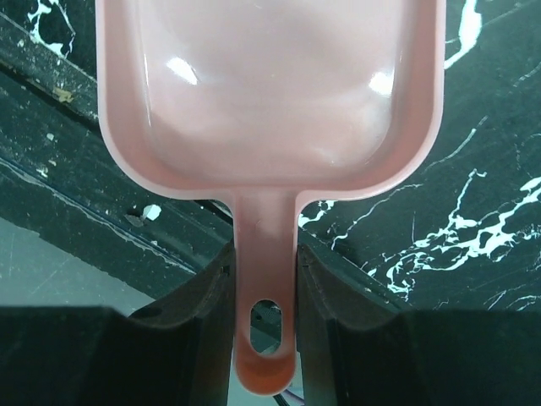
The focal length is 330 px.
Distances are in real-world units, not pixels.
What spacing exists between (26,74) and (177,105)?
0.435ft

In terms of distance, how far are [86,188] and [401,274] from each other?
0.277 meters

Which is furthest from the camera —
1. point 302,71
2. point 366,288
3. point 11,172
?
point 366,288

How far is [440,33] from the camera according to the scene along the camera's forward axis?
0.136m

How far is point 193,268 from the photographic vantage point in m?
0.300

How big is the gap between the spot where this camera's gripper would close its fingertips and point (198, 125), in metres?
0.077

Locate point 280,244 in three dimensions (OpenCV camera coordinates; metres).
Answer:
(0.004, 0.015, 0.133)

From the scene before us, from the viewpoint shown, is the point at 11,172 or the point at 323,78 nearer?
the point at 323,78

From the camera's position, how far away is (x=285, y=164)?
0.174m

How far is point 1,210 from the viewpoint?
10.77 inches

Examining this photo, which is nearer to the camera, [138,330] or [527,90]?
[138,330]

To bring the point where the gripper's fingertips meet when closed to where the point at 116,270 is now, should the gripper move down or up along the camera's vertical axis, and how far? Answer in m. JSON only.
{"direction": "down", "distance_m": 0.039}

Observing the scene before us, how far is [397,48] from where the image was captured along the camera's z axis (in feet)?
0.552

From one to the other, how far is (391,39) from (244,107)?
8.3 cm

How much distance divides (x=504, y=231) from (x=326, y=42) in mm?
217

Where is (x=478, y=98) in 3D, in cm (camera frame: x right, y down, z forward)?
(13.6, -7.1, 21.5)

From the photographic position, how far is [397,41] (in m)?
0.167

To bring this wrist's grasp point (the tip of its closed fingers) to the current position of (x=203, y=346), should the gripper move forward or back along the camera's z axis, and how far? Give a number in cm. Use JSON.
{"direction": "back", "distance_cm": 8.7}

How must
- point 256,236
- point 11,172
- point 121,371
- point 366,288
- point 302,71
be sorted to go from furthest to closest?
point 366,288
point 11,172
point 302,71
point 256,236
point 121,371

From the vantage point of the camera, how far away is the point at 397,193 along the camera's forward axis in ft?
0.833

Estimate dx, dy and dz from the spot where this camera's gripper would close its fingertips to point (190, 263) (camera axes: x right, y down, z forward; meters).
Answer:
(-0.071, 0.031, 0.149)

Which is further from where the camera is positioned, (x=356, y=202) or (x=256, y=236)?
(x=356, y=202)

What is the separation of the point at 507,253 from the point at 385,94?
203 mm

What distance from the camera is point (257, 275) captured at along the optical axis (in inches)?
5.25

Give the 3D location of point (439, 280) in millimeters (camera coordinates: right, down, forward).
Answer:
(153, 67, 298)

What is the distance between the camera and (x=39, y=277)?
0.314 m

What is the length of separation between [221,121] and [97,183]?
143 mm
